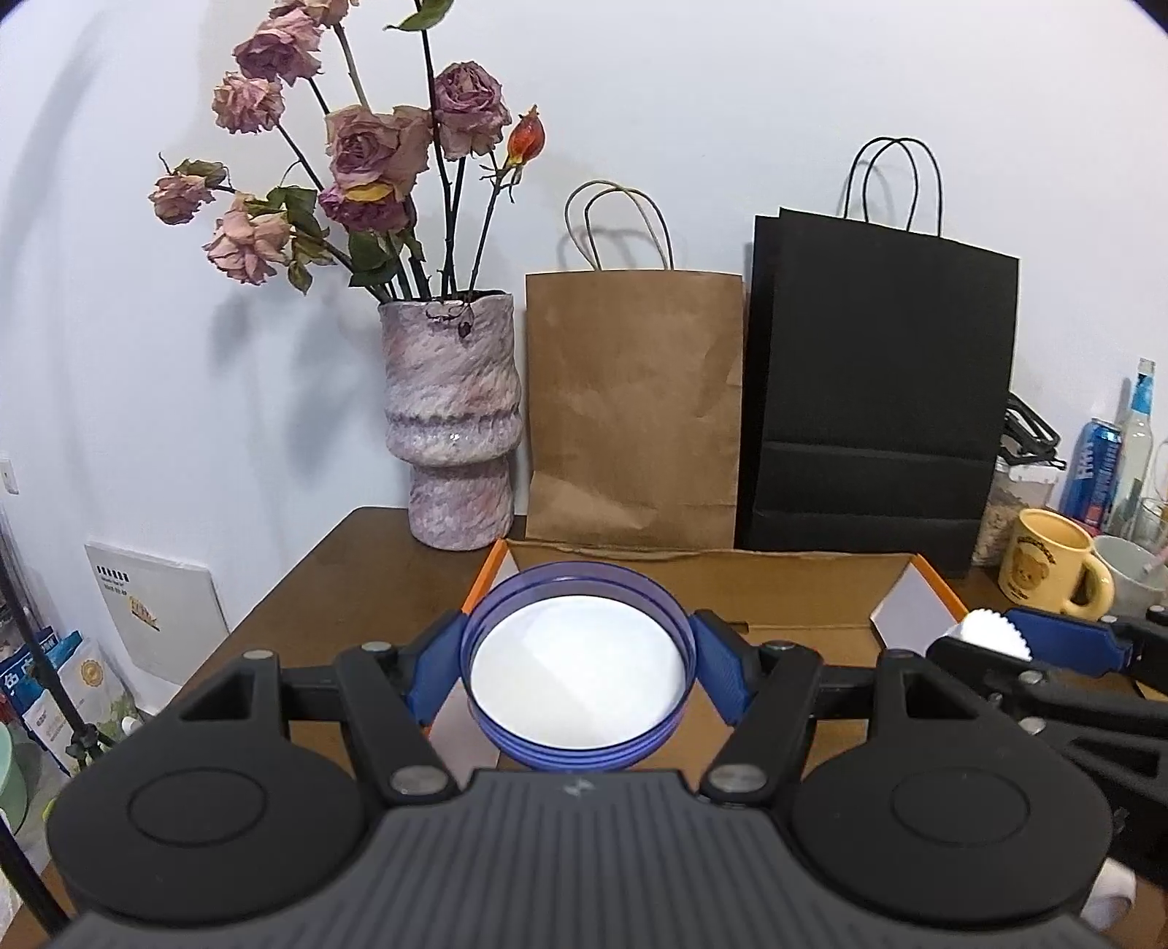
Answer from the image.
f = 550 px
Before I do anything, I need to know how wide the vase is.
(A) 0.208 metres
(B) 0.127 metres
(C) 0.564 metres
(D) 0.343 metres
B

What's the camera depth reading for the purple-rimmed lid?
(A) 0.155 metres
(B) 0.218 metres
A

Estimate the camera's range to the black paper bag located at (x=877, y=357).
(A) 0.413 metres
(B) 0.198 metres
(C) 0.286 metres
A

